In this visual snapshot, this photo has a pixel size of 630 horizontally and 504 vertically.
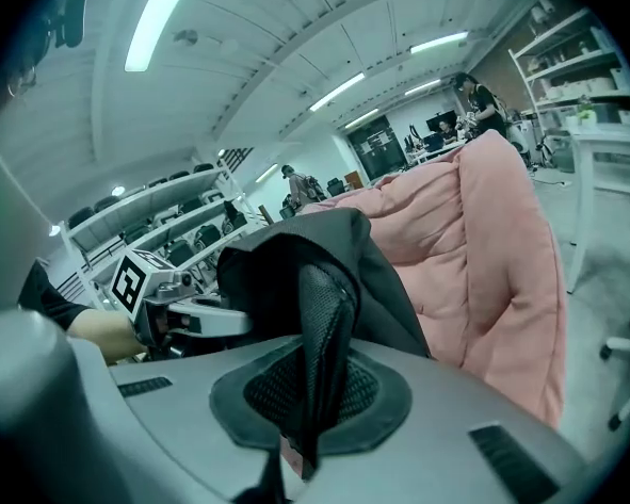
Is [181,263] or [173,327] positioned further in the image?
[181,263]

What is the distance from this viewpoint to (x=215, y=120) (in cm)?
210.7

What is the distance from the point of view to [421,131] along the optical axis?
155.55 inches

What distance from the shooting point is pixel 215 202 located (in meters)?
1.769

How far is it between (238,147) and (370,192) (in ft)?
11.926

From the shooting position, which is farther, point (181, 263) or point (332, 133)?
point (332, 133)

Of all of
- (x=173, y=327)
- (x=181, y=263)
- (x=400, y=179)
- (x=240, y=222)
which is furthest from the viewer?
(x=240, y=222)

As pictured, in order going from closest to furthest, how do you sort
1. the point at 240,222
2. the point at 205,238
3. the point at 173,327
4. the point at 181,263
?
the point at 173,327 < the point at 181,263 < the point at 205,238 < the point at 240,222

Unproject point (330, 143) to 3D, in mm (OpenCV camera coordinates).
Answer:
(482, -3302, 4348)

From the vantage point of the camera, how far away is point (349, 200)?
491 mm

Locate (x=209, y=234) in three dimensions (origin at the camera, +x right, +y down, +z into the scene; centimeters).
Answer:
(-129.8, -21.5, 177.0)

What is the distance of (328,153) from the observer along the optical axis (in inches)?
178.49

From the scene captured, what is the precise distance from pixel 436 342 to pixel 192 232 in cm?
252.8

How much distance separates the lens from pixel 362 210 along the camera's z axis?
44.7cm

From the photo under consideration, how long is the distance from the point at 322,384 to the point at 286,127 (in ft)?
16.434

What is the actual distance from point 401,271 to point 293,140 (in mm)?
5346

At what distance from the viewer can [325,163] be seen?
4707 mm

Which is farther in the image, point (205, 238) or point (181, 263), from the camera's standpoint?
point (205, 238)

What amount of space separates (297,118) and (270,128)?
2.525 feet

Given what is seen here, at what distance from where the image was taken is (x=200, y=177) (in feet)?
5.657

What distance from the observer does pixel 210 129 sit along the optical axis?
87.20 inches

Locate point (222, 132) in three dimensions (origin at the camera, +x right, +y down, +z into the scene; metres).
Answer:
(-1.657, -2.151, 2.272)

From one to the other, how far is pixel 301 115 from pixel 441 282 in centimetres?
470.2
